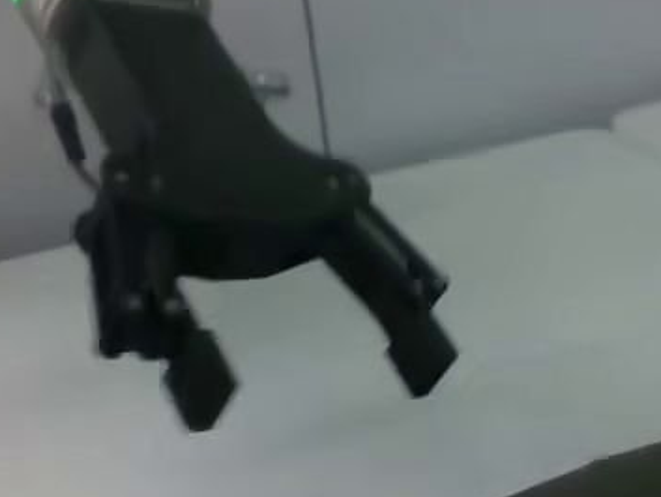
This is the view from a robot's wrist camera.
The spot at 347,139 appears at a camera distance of 85 cm.
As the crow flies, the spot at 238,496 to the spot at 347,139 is 40 cm.
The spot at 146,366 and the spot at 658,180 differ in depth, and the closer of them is the spot at 146,366.
